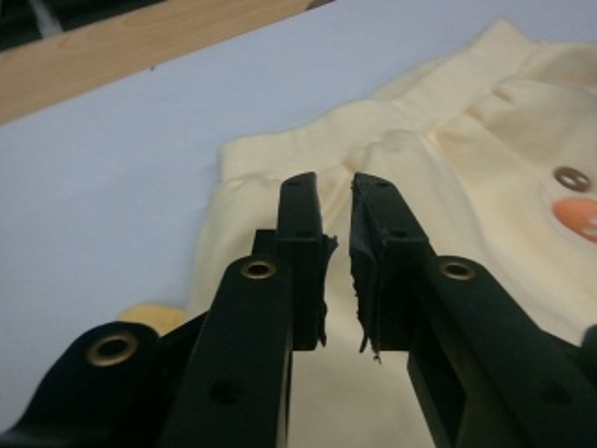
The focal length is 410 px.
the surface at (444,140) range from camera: 19 cm
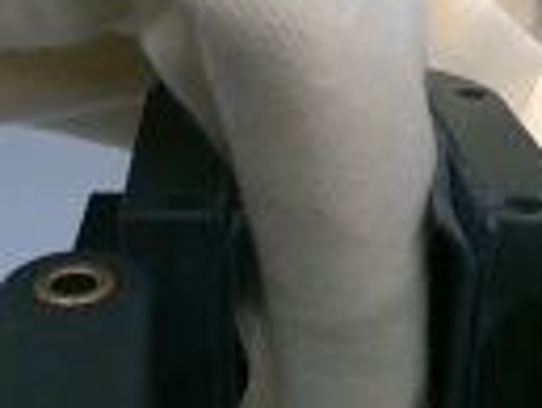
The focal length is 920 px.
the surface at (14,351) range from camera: 7 cm
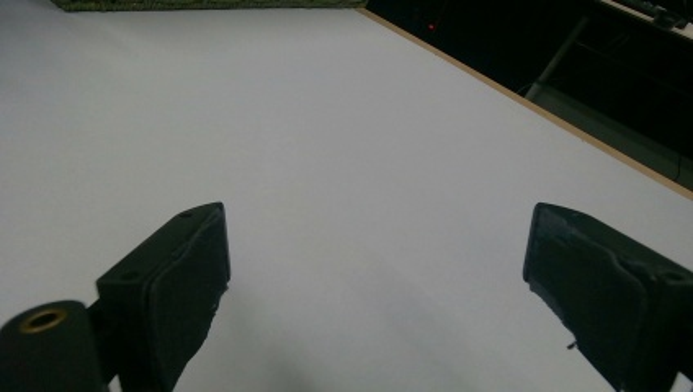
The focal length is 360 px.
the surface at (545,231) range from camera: 9 cm
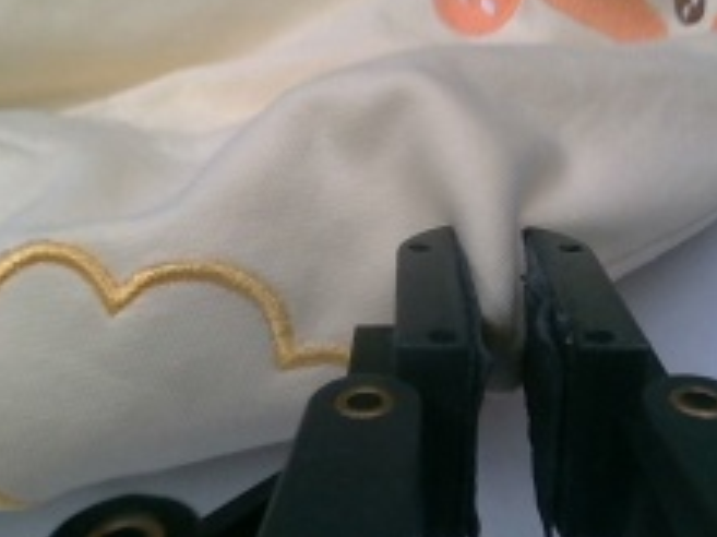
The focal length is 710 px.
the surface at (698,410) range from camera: 7 cm
